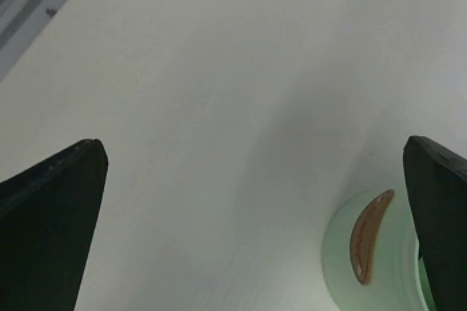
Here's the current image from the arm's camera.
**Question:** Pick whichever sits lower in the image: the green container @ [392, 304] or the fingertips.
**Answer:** the green container @ [392, 304]

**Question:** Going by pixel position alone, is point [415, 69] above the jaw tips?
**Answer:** yes

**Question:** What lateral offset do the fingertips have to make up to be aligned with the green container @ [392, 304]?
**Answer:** 7.1 cm to the right

